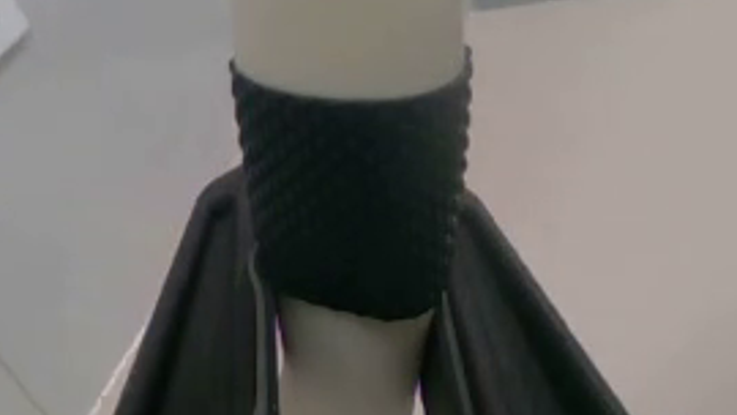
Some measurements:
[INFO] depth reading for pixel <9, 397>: 23 inches.
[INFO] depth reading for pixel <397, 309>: 3 inches.
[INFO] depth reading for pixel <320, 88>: 3 inches.
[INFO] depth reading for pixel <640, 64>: 33 inches.
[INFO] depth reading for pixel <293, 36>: 3 inches.
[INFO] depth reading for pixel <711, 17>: 34 inches.
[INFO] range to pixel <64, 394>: 25 inches.
